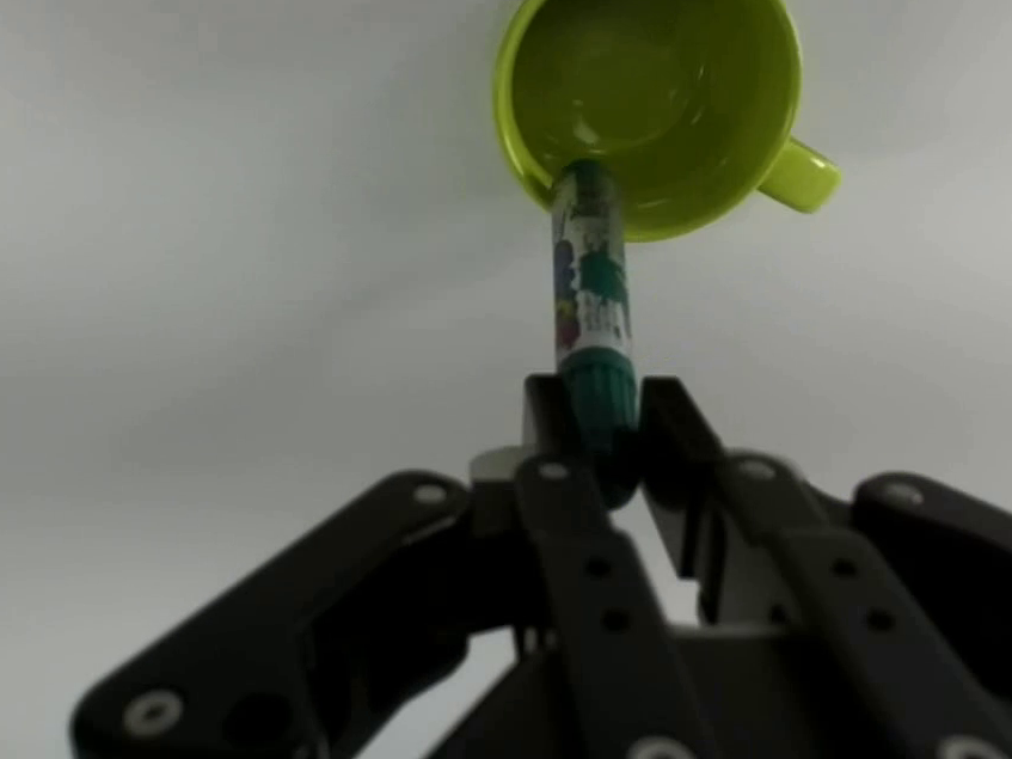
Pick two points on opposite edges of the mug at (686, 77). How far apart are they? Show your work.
Actual size ≈ 8.5 cm
Edge pixels: (495, 113), (799, 57)
Size in the image = √((799 − 495)² + (113 − 57)²) = 309 px
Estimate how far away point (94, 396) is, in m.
0.402
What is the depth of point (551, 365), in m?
0.390
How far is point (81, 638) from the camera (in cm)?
46.5
